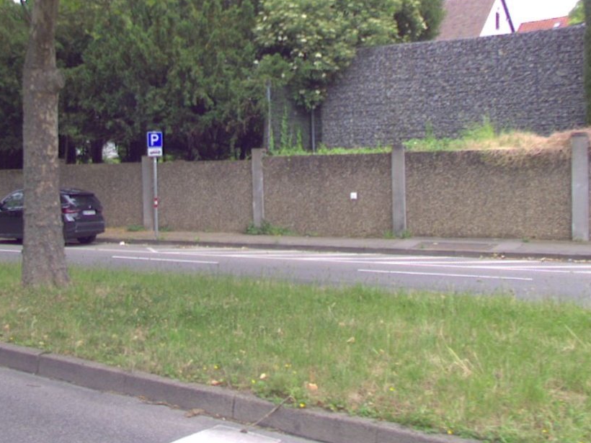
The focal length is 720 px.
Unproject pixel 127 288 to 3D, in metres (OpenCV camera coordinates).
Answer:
(-2.04, 0.79, 8.55)

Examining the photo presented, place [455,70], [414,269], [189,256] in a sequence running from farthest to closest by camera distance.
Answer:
[455,70], [189,256], [414,269]

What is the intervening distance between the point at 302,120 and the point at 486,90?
210 inches

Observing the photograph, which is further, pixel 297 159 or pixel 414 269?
pixel 297 159

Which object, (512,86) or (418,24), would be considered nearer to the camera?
(512,86)

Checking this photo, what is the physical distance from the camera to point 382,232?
61.7 ft

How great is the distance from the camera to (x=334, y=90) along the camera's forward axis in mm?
22114

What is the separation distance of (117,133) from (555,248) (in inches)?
534

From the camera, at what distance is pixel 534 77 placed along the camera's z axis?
65.4 ft

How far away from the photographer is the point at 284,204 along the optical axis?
65.5ft

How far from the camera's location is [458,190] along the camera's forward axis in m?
17.9

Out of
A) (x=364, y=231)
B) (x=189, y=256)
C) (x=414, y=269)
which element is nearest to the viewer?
(x=414, y=269)

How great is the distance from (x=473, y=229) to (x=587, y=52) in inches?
193

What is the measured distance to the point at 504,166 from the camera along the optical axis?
1744cm

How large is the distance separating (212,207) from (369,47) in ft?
21.2

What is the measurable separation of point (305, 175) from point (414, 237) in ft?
10.7

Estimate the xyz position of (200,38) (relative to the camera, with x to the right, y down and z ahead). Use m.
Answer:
(-2.87, -5.35, 21.28)

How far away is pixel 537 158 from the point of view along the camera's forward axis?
56.1 feet

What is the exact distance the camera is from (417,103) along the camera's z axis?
2120 cm

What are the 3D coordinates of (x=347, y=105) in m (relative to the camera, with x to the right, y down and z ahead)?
(1.51, -3.39, 22.00)

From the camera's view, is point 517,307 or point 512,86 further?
point 512,86

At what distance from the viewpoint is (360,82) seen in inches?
857

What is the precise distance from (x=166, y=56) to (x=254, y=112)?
372cm
